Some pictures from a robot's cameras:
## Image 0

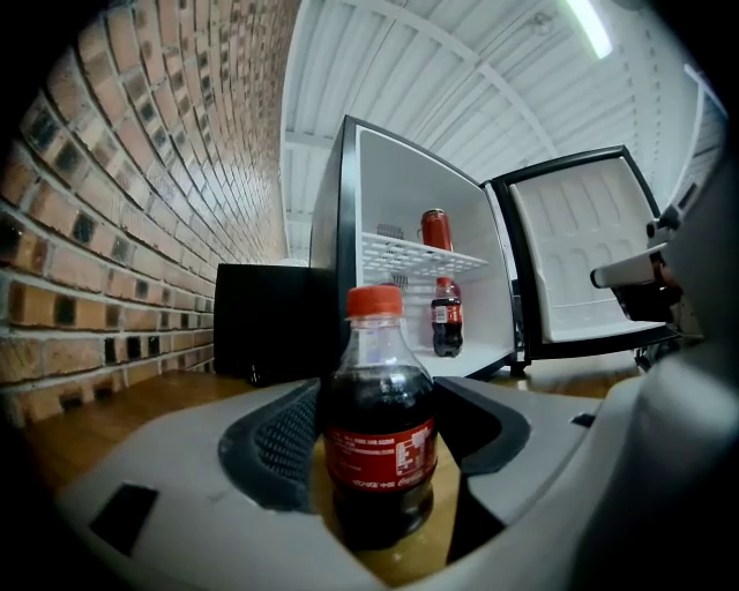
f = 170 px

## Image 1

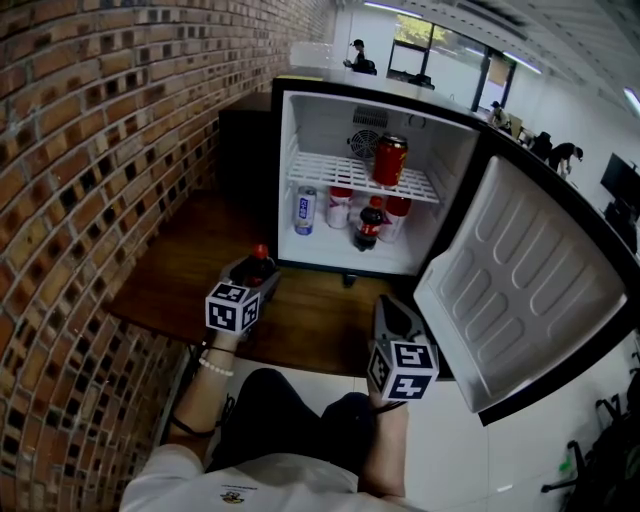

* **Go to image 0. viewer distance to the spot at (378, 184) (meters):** 0.359
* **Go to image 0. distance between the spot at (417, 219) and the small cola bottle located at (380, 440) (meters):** 0.546
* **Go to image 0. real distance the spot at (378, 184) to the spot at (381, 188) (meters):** 0.017
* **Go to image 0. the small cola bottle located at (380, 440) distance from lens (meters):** 0.072
